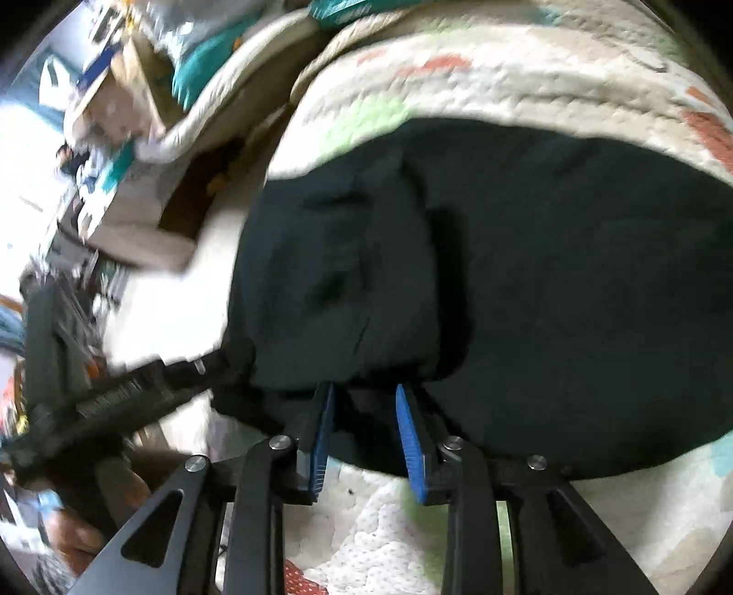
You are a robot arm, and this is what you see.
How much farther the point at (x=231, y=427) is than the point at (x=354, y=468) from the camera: 5.0 cm.
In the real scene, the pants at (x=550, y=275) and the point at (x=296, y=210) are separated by 14.8 cm, point to point.
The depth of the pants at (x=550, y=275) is 11.2 cm.
